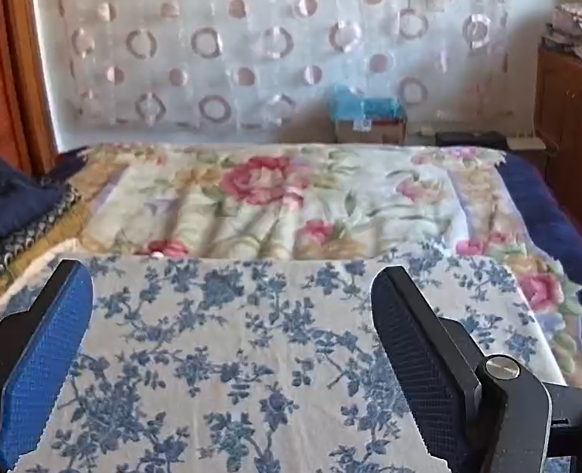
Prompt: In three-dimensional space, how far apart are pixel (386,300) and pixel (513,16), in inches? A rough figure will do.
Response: The distance is about 86 in.

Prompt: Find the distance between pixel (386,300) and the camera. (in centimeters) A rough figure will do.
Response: That's 11 cm.

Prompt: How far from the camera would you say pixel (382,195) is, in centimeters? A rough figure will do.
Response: About 124 cm.

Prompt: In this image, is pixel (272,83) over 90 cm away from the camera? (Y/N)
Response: Y.

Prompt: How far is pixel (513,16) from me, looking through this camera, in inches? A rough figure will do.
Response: The depth is 72 in.

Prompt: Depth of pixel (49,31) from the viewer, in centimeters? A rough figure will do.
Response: About 198 cm.

